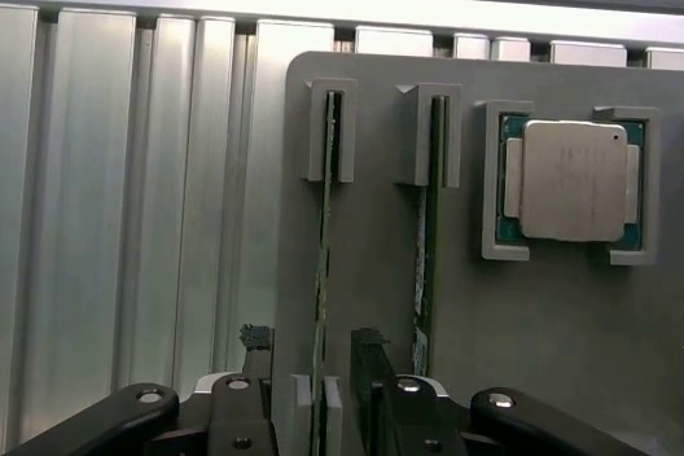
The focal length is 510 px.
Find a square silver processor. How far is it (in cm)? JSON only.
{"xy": [575, 170], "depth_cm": 18.2}
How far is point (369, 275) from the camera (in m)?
0.193
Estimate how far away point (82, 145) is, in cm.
19.9
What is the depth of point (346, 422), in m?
0.187
